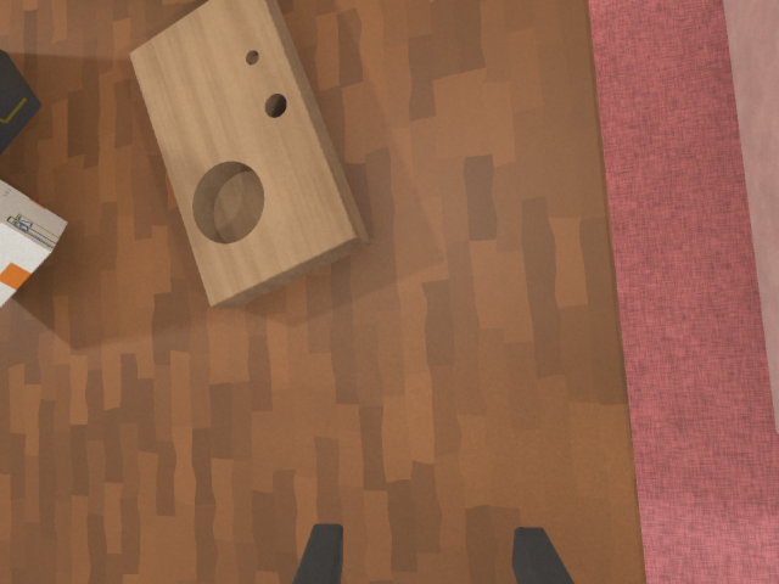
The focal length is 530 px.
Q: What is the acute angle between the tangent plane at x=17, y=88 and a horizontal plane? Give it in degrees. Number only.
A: 89
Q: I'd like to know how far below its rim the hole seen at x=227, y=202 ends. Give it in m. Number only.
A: 0.016
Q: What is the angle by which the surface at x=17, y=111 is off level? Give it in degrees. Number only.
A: 90
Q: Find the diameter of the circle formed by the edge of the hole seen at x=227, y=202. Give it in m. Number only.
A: 0.037
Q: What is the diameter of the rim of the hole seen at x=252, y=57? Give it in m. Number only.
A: 0.007
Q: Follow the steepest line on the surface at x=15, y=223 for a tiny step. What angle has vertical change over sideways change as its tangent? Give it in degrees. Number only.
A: 89
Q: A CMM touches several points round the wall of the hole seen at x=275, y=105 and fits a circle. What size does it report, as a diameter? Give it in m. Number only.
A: 0.011
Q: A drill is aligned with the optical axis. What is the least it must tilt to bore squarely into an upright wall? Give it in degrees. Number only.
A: 72
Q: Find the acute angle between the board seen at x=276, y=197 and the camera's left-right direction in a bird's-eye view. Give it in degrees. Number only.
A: 68
